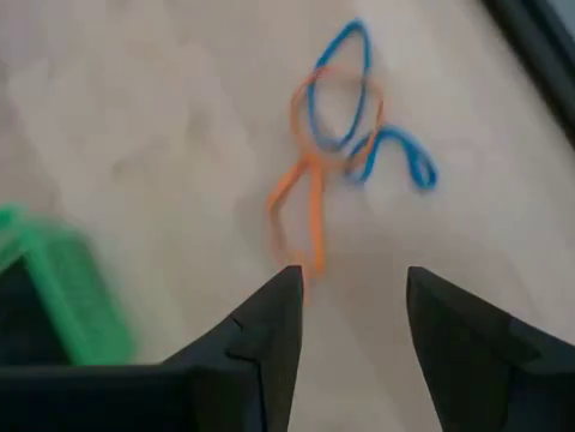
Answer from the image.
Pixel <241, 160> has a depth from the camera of 24.9cm.
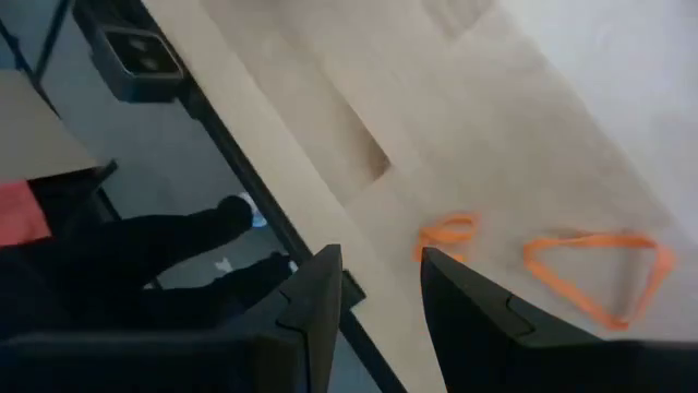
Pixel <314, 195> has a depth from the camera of 24.7cm.
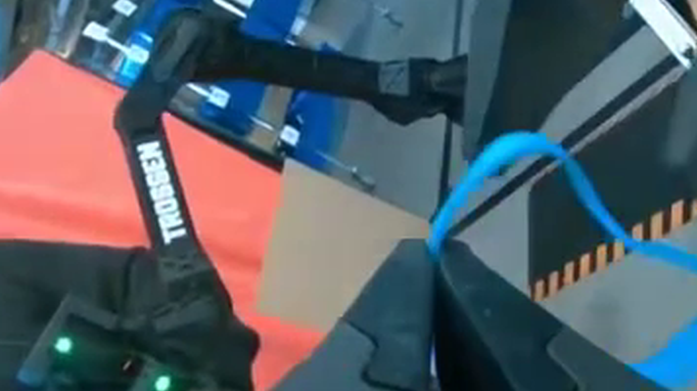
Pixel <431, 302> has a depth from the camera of 8.2cm.
